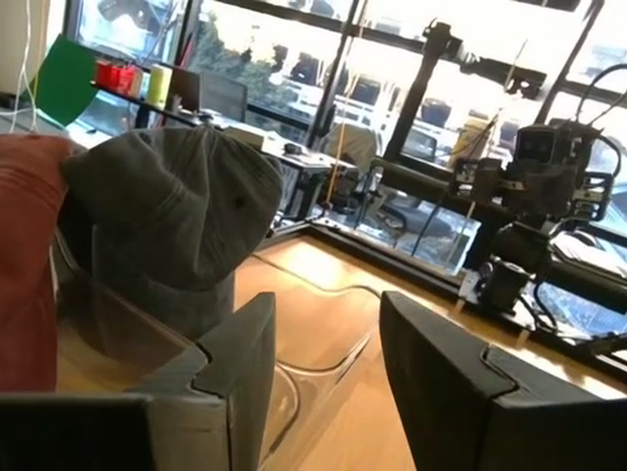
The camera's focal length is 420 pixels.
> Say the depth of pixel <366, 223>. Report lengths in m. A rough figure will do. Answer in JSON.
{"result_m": 2.9}
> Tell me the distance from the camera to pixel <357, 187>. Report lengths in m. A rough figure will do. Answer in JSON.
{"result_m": 2.9}
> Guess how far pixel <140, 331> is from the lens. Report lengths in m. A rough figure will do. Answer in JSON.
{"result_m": 0.3}
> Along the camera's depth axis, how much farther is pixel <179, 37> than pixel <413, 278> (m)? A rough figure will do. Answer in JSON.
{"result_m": 3.0}
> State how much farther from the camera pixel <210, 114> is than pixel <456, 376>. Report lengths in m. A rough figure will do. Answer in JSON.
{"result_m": 2.5}
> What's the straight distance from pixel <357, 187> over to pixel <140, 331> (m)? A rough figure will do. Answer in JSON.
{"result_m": 2.7}
